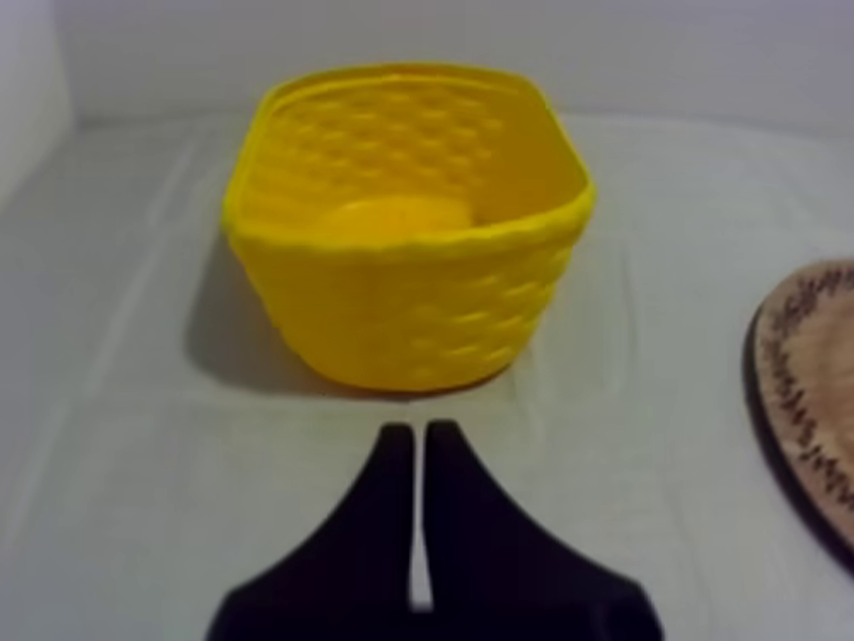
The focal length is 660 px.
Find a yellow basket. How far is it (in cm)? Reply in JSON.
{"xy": [406, 138], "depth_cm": 48.5}
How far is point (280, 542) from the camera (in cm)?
30.5
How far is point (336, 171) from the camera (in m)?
0.486
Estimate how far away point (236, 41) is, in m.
0.616
